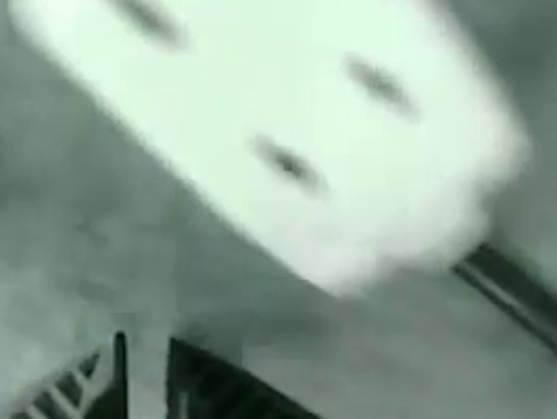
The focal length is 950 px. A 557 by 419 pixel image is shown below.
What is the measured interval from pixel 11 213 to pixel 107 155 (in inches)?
0.56

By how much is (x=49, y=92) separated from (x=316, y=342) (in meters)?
0.046

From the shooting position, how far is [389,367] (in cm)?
12.3

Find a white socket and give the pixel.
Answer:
[274, 57]

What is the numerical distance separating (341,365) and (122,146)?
0.133ft

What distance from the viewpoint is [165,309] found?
0.118 m

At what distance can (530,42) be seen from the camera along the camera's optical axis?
0.103 metres

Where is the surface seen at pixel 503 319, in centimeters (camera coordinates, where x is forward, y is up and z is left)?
(12.0, -1.4, -2.8)

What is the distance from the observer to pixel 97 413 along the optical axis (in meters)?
0.103

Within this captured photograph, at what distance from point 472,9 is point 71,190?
49 mm

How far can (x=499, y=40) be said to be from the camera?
0.103 m

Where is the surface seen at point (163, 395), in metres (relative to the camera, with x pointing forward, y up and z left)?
(0.124, -0.024, 0.015)

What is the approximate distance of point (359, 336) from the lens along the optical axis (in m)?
0.121

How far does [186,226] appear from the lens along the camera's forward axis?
0.371ft

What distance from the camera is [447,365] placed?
0.404 ft
